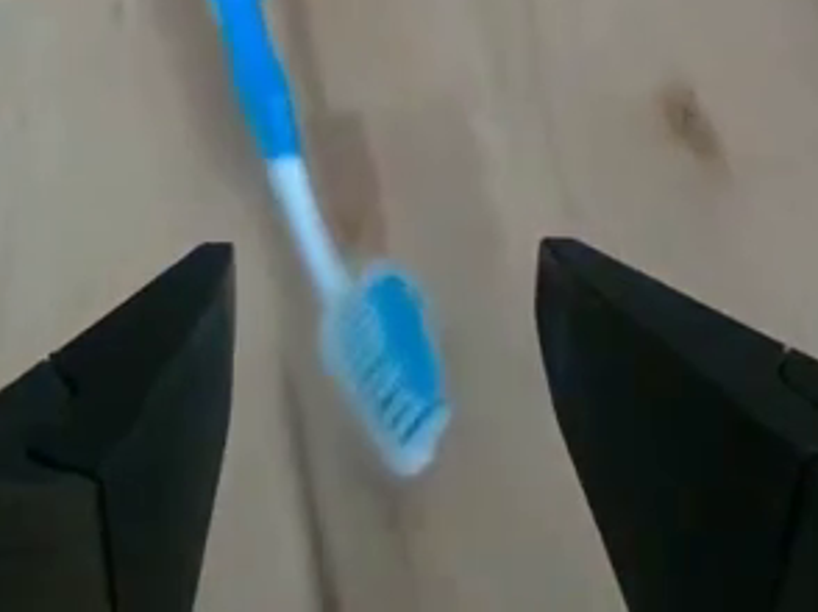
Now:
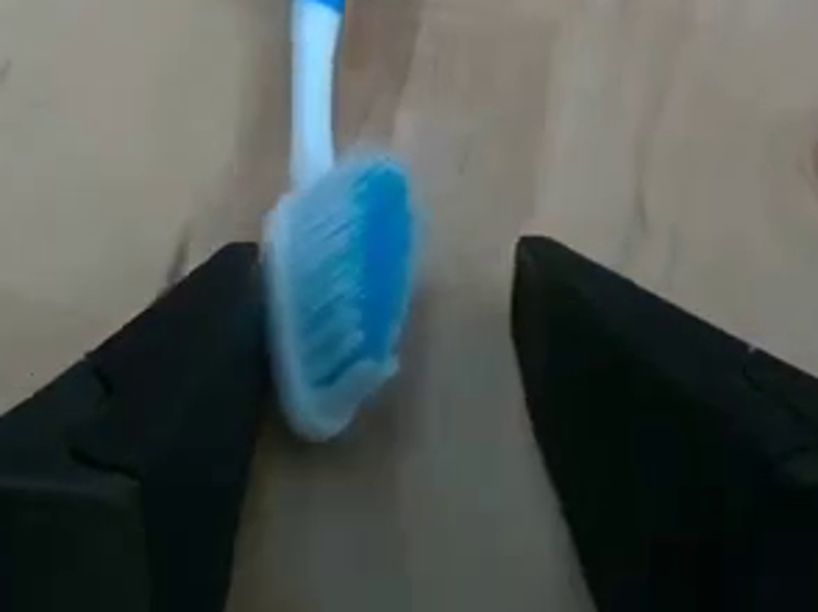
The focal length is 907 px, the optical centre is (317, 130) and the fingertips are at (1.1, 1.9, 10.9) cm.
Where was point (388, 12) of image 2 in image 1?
[336, 128]
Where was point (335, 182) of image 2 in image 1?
[357, 298]
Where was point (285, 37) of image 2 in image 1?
[269, 196]
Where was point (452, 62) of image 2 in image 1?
[398, 150]
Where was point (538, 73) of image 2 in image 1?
[462, 138]
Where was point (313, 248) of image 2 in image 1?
[361, 354]
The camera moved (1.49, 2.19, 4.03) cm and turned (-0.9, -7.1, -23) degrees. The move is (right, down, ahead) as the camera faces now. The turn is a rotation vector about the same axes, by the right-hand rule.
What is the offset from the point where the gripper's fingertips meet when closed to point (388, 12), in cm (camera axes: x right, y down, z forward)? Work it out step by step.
Match in image 1: (336, 128)
Lens distortion: small
With the camera's turn undone = (336, 128) rotated by (0.9, 7.1, 23) degrees = (448, 144)
Disparity in y = 144 - 12 = 132 px
Pixels from centre = 144 - 130 = 14 px
Depth = (focal length · move down - pixels from centre · move ahead) / disparity = (907 · 2.19 - 14 · 4.03) / 132 = (1986.33 - 56.42) / 132 = 1929.91 / 132 = 14.6 cm
Right of the camera = (x - centre x) · depth / focal length = (388 - 317) · 14.6 / 907 = 1.1 cm
Down from the camera = (y - centre y) · depth / focal length = (12 - 130) · 14.6 / 907 = -1.9 cm
From the fingertips = (right, down, depth) - fingertips = (1.1, -1.9, 14.6) - (1.1, 1.9, 10.9) = (0.0, -3.8, 3.7) cm
Between the fingers? no
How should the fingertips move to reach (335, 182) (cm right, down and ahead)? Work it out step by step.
Match in image 1: (357, 298)
Lens distortion: small
With the camera's turn undone = (357, 298) rotated by (0.9, 7.1, 23) degrees = (401, 310)
Disparity in y = 310 - 182 = 128 px
Pixels from centre = 310 - 130 = 180 px
Depth = (focal length · move down - pixels from centre · move ahead) / disparity = (907 · 2.19 - 180 · 4.03) / 128 = (1986.33 - 725.4) / 128 = 1260.93 / 128 = 9.9 cm
Right of the camera = (x - centre x) · depth / focal length = (335 - 317) · 9.9 / 907 = 0.2 cm
Down from the camera = (y - centre y) · depth / focal length = (182 - 130) · 9.9 / 907 = 0.6 cm
From the fingertips = (right, down, depth) - fingertips = (0.2, 0.6, 9.9) - (1.1, 1.9, 10.9) = (-0.9, -1.3, -1.0) cm
Between the fingers? maybe
